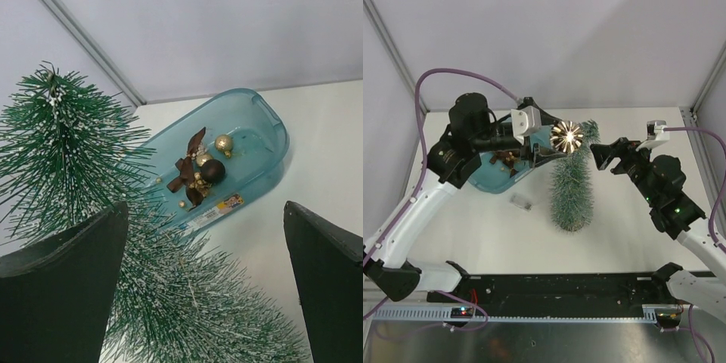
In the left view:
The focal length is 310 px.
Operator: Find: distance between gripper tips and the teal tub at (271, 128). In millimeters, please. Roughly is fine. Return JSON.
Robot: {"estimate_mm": 398}
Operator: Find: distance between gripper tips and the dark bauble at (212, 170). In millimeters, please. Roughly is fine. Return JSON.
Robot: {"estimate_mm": 434}
